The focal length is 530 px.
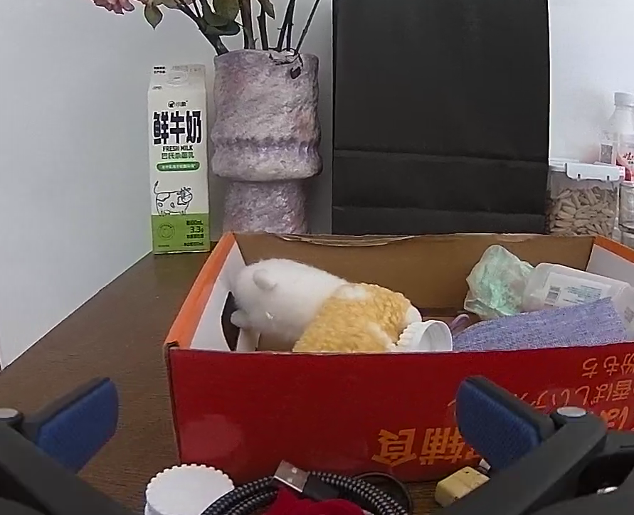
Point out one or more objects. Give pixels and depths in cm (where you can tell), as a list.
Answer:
- folded purple cloth [542, 326]: 31.3 cm
- white bottle cap [428, 338]
- greenish crumpled packet [499, 276]: 39.7 cm
- black paper bag [439, 109]: 58.5 cm
- milk carton [179, 158]: 62.2 cm

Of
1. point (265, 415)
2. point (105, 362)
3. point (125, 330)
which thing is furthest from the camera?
point (125, 330)

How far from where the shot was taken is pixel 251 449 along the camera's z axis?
22.1 cm

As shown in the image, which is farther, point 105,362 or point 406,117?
point 406,117

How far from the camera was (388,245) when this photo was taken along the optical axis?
43.6 centimetres

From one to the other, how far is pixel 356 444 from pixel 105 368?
0.203 meters

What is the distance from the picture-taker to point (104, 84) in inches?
27.55

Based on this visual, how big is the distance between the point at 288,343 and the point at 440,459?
0.130m

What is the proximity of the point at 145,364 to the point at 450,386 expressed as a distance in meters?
0.225

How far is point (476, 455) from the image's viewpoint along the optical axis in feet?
0.745

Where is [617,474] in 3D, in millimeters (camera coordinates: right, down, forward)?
(59, 42, 85)

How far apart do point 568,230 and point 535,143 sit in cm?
11.9

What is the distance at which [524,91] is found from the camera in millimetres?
564

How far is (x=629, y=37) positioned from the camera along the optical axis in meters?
0.642

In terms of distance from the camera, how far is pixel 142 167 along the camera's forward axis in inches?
28.65

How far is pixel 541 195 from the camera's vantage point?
59.1 centimetres

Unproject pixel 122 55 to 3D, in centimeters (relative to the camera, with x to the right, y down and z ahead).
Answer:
(-27.7, -29.1, 68.9)

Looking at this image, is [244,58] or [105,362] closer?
[105,362]
